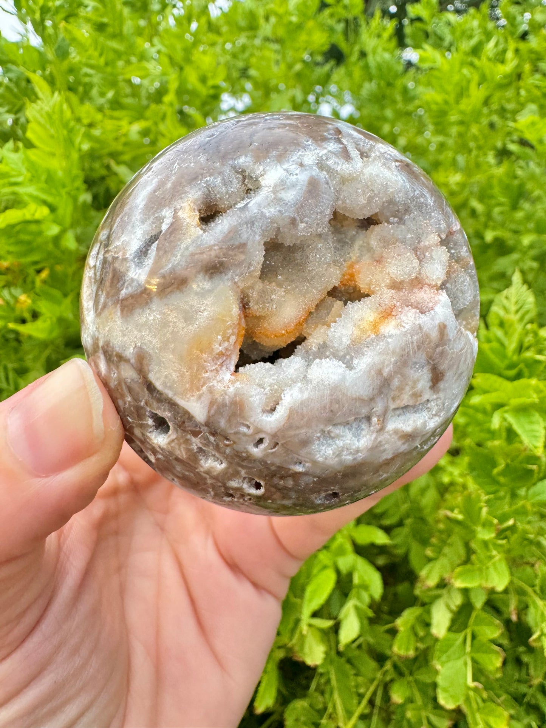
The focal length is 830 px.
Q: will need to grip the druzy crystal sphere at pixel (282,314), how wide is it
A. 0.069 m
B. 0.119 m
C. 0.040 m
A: A
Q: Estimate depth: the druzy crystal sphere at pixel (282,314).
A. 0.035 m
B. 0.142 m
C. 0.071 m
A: B
